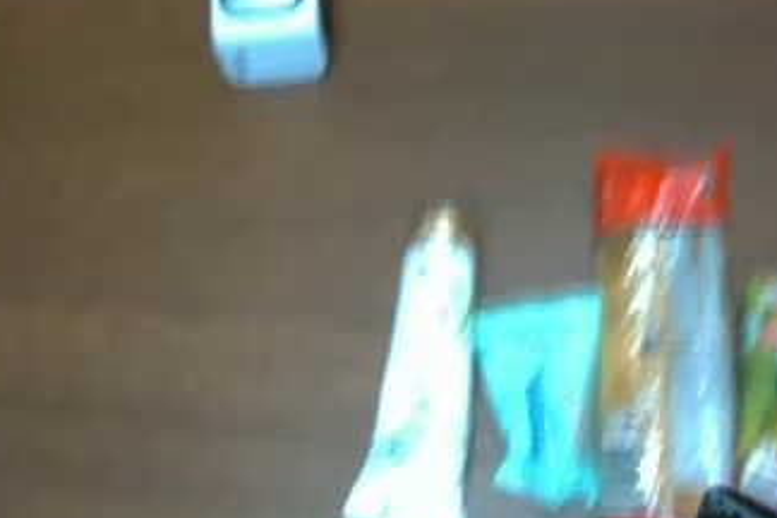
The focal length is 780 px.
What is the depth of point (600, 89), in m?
0.592
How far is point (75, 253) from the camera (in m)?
0.655
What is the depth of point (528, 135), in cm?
59.2
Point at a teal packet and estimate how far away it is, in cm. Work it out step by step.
Location: (535, 334)
Opposite edges: (538, 300), (538, 502)
Size in pixels = 502 - 300 = 202 px
Actual size ~ 12.9 cm
Distance from the camera = focal length * actual size / size in pixels = 780 * 12.9 / 202 = 49.8 cm
